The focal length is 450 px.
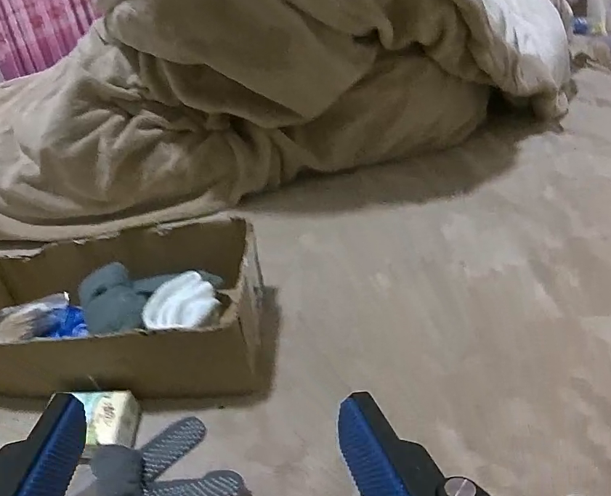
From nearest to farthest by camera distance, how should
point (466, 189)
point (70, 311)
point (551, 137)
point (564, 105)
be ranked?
point (70, 311), point (466, 189), point (551, 137), point (564, 105)

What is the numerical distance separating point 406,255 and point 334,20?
0.229 metres

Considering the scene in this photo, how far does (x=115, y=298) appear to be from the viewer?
295 millimetres

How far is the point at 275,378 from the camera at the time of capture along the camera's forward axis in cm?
29.1

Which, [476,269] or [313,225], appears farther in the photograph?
[313,225]

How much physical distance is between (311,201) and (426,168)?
0.507ft

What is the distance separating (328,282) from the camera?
0.370 meters

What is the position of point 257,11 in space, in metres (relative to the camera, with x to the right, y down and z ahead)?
(-0.034, -0.212, 0.362)

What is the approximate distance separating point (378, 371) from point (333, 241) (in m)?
0.165

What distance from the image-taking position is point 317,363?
29.8 cm

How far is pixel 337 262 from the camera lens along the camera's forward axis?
0.392m

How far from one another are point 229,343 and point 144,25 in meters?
0.340

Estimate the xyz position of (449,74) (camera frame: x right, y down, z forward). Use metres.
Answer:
(0.201, -0.231, 0.551)

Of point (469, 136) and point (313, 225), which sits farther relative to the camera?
point (469, 136)

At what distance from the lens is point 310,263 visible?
0.398 m

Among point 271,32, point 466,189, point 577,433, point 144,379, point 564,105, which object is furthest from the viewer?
point 564,105

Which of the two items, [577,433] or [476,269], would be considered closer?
[577,433]

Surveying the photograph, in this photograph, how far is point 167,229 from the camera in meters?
0.348

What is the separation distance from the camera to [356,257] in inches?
15.55

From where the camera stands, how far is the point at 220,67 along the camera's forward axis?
1.365ft

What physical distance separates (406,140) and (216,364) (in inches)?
15.68

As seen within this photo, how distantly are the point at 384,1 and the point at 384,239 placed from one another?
24.8 cm

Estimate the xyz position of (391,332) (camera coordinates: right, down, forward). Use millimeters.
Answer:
(62, 59, 310)
